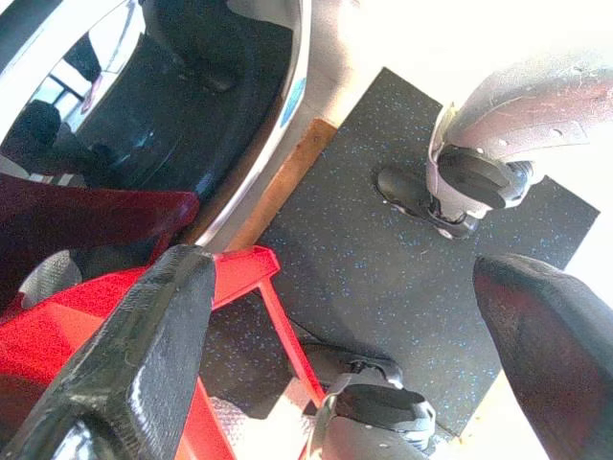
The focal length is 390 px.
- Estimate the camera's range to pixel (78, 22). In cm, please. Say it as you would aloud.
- Twenty-one centimetres.
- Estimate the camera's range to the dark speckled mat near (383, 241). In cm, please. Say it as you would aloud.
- Sixty-eight centimetres.
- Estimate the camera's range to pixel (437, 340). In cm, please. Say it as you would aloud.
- Sixty-seven centimetres.
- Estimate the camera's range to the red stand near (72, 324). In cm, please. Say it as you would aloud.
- Twenty-five centimetres.
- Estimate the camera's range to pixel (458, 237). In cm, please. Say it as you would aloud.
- Sixty-six centimetres.
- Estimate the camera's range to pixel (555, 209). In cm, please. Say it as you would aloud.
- Sixty-nine centimetres.
